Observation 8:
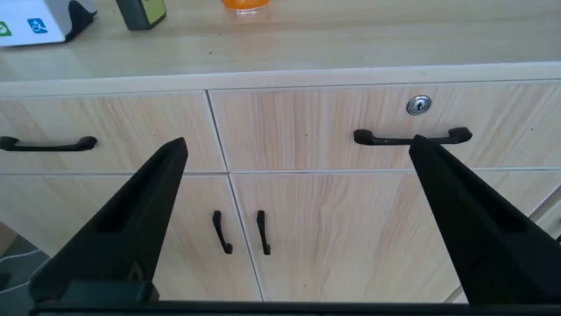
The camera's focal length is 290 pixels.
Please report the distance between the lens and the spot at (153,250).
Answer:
The range from the camera to the spot at (153,250) is 8.8 cm.
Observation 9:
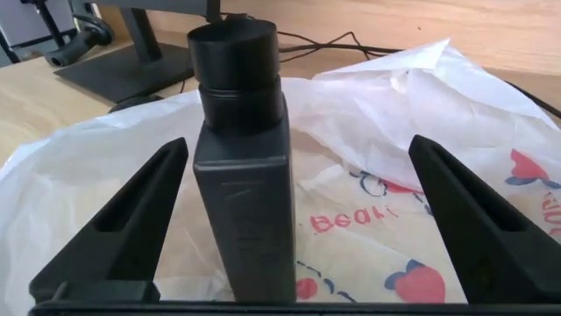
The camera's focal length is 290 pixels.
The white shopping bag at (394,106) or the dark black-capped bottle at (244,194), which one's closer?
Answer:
Between the dark black-capped bottle at (244,194) and the white shopping bag at (394,106), the one closer to the camera is the dark black-capped bottle.
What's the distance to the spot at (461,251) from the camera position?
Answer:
The z-distance from the camera to the spot at (461,251) is 8.7 cm.
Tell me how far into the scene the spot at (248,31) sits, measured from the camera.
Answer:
The spot at (248,31) lies at roughly 10.0 cm from the camera.
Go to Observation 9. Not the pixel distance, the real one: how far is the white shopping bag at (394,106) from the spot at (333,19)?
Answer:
The distance of the white shopping bag at (394,106) from the spot at (333,19) is about 31.5 cm.
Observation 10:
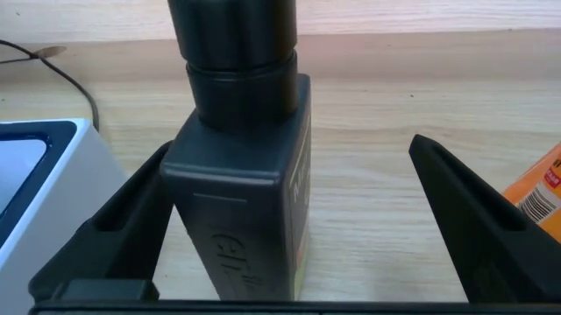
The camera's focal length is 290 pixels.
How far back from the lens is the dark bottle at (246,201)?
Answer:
The camera depth at the dark bottle at (246,201) is 7.3 cm.
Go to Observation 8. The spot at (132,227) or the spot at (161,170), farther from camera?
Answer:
Out of the spot at (132,227) and the spot at (161,170), the one further from the camera is the spot at (161,170).
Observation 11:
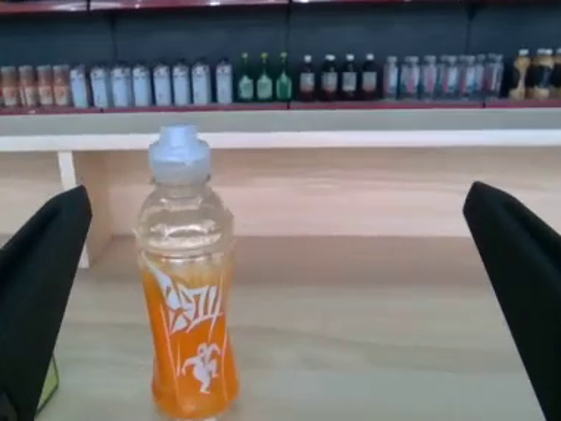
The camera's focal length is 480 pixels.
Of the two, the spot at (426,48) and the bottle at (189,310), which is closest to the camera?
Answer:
Of the spot at (426,48) and the bottle at (189,310), the one in front from the camera's view is the bottle at (189,310).
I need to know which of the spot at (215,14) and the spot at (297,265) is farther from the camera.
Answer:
Of the pair the spot at (215,14) and the spot at (297,265), the one farther out is the spot at (215,14).
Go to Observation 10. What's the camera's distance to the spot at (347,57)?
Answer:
Relative to the camera, the spot at (347,57) sits at a depth of 33.8 cm.
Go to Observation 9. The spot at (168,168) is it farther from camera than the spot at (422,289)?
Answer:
No
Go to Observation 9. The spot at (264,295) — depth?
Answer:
The spot at (264,295) is at a depth of 15.3 cm.
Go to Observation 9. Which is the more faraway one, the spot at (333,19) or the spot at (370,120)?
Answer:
Looking at the spot at (333,19) and the spot at (370,120), the one further back is the spot at (333,19).
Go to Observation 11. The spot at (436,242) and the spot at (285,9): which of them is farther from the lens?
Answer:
For the spot at (436,242) versus the spot at (285,9), the deeper object is the spot at (285,9).
